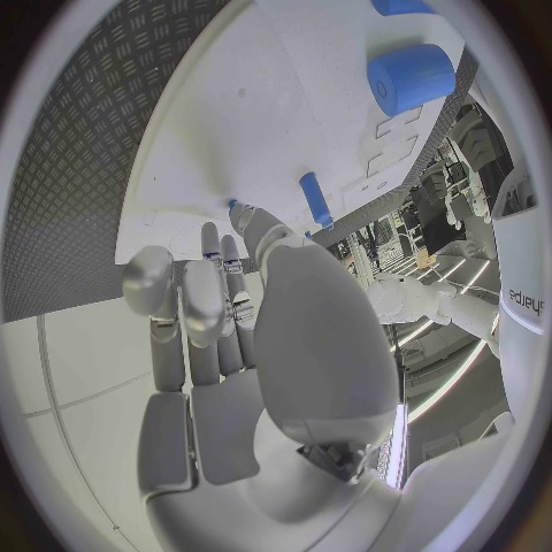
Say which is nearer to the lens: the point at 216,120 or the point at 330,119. The point at 216,120.
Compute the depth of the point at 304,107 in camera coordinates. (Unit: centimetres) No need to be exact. About 8 cm.
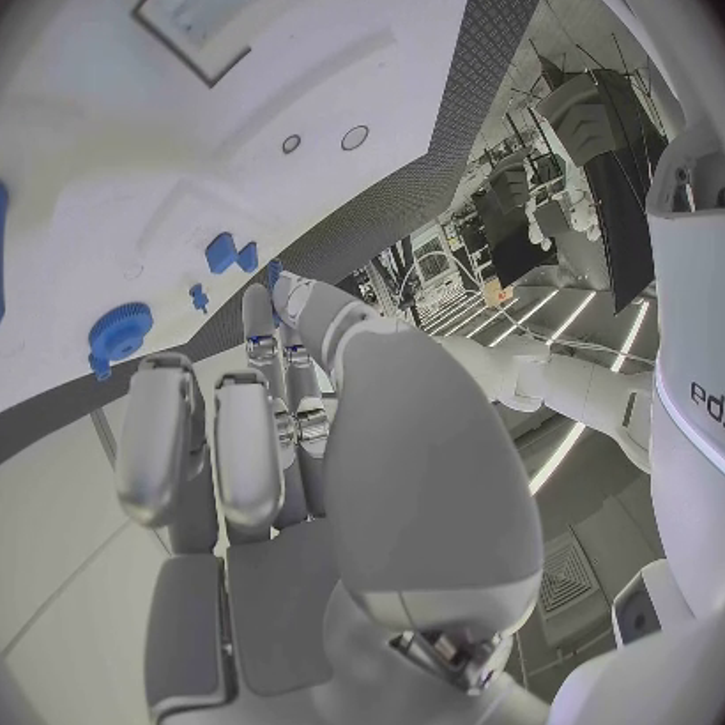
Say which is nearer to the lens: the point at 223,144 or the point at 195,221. The point at 223,144.
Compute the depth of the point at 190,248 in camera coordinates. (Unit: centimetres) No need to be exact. About 14 cm.
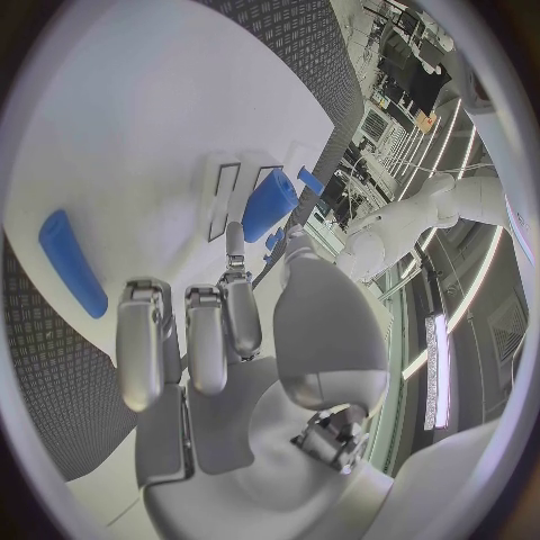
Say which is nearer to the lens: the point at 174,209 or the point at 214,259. The point at 174,209.
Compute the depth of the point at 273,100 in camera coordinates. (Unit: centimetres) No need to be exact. About 9 cm.
